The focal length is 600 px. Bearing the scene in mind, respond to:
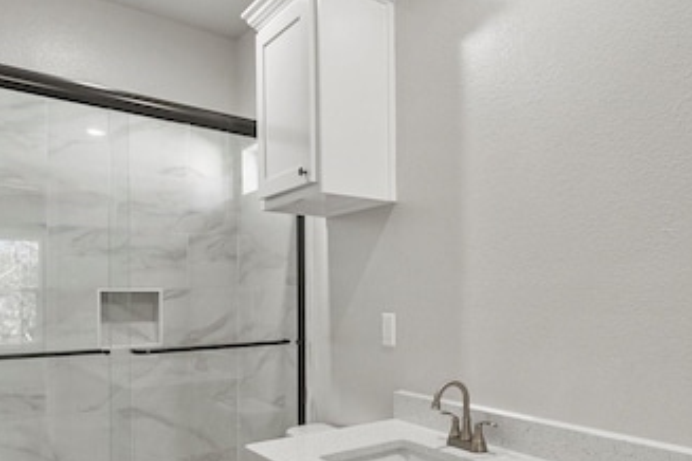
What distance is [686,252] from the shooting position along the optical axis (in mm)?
1185

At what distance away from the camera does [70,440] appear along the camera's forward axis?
2679 millimetres

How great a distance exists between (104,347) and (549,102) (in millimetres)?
2103

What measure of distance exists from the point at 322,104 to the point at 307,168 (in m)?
0.20

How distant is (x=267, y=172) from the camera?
2.27 meters

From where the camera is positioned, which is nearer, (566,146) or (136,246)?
(566,146)

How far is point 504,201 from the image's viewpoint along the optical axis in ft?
5.46

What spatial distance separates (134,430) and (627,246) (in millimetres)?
2263

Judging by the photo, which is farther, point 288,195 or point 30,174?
point 30,174

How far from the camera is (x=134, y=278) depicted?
9.16ft

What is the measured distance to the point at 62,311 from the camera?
8.82ft

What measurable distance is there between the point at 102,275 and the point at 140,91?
3.33 ft

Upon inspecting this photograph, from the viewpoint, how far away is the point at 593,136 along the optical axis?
4.70ft

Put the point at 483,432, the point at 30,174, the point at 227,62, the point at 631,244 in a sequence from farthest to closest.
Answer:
the point at 227,62 > the point at 30,174 > the point at 483,432 > the point at 631,244

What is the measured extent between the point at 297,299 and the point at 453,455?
4.42 ft

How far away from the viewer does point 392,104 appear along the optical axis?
6.99 feet

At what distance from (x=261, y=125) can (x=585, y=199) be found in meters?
1.29

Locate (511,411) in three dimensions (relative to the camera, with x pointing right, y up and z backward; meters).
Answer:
(0.46, -0.51, -1.57)

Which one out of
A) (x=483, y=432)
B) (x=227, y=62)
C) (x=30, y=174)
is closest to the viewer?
(x=483, y=432)

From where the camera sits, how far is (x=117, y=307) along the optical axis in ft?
9.03

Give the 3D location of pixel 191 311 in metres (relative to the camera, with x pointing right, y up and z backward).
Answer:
(-0.67, -0.38, -2.85)

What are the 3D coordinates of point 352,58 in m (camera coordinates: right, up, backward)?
(0.04, 0.55, -2.07)

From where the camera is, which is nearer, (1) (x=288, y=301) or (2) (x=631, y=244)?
(2) (x=631, y=244)
